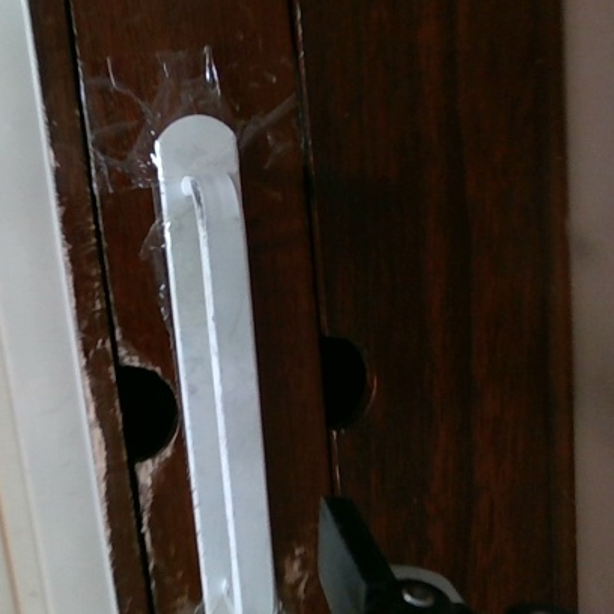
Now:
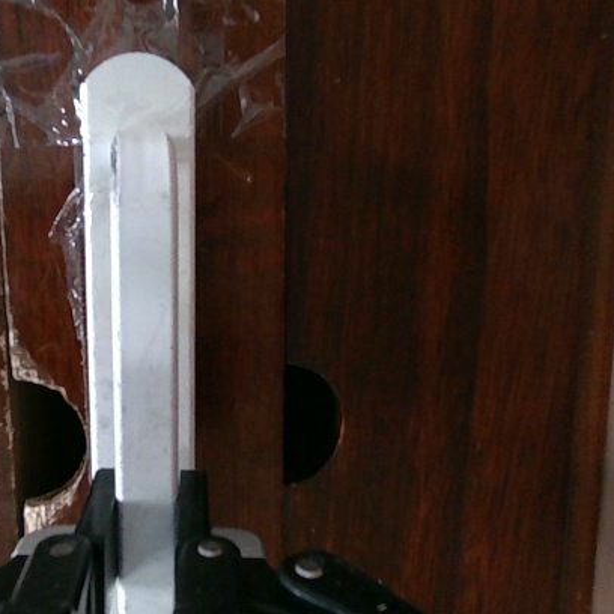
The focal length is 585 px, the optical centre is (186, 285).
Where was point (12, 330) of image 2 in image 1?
[118, 328]
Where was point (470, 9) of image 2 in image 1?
[439, 50]
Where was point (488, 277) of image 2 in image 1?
[473, 253]
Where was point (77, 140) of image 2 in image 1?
[155, 183]
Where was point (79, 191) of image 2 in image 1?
[159, 220]
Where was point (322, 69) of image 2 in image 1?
[334, 107]
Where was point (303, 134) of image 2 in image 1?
[324, 158]
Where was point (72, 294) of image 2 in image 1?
[160, 296]
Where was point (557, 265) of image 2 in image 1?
[523, 238]
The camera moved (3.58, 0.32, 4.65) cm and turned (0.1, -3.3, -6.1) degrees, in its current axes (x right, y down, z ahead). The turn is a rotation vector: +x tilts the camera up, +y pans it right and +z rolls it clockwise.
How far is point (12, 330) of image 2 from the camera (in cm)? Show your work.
Same point in image 1: (118, 328)
Lens distortion: small
With the camera's turn undone = (118, 328) rotated by (-0.1, 3.3, 6.1) degrees = (148, 323)
Disparity in x = 148 − 12 = 136 px
Pixels from centre = 148 − 186 = -38 px
Depth = (focal length × move right − pixels from centre × move ahead) ÷ disparity = (585 × 3.58 − (-38) × 4.65) ÷ 136 = (2094.3 − (-176.7)) ÷ 136 = 2271 ÷ 136 = 16.7 cm
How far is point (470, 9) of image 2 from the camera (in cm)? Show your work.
Same point in image 1: (439, 50)
Lens distortion: small
With the camera's turn undone = (439, 50) rotated by (-0.1, 3.3, 6.1) degrees = (504, 75)
Disparity in y = 75 − 9 = 66 px
Pixels from centre = 75 − 285 = -210 px
Depth = (focal length × move down − pixels from centre × move ahead) ÷ disparity = (585 × 0.32 − (-210) × 4.65) ÷ 66 = (187.2 − (-976.5)) ÷ 66 = 1163.7 ÷ 66 = 17.6 cm
